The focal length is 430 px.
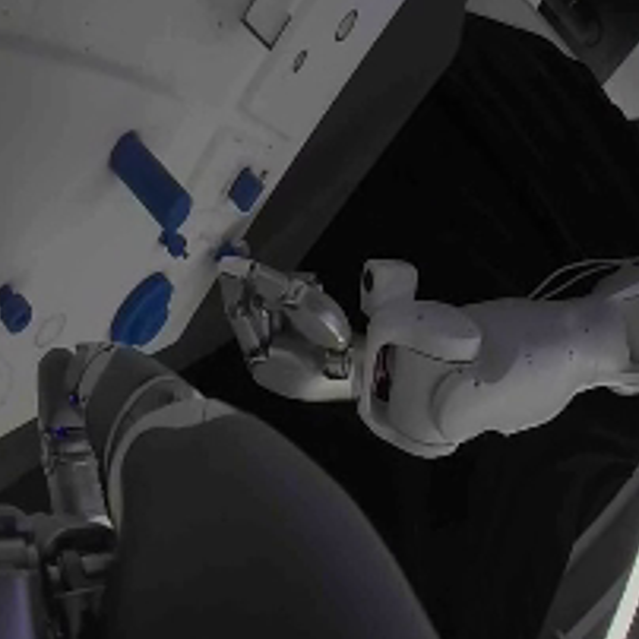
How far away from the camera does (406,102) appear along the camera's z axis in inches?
26.26

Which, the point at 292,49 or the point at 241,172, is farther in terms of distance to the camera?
the point at 241,172

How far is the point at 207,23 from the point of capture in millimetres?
187

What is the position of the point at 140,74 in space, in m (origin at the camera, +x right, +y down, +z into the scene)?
(-0.069, -0.090, 0.170)

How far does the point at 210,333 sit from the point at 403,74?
390 millimetres

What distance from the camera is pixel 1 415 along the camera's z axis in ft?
0.717

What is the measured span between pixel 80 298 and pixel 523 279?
134.0 cm

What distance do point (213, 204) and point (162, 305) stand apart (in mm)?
77

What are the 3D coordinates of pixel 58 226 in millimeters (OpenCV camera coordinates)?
(-106, -38, 158)

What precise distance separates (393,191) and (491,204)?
0.401 m

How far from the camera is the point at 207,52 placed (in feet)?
0.659

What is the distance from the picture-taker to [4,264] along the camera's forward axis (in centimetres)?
13.8

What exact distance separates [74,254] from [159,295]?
13.5 centimetres

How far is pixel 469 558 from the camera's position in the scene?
1108 millimetres

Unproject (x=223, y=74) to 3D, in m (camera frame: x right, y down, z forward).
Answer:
(-0.045, -0.110, 0.226)

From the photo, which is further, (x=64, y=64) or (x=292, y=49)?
(x=292, y=49)

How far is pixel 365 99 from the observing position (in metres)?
0.491

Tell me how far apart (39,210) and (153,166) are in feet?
0.158

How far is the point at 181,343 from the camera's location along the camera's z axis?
52.4 cm

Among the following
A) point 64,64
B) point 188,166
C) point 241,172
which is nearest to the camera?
point 64,64

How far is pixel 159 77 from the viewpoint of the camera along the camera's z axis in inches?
7.19

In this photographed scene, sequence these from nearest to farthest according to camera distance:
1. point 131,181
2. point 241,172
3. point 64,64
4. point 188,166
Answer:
point 64,64 < point 131,181 < point 188,166 < point 241,172
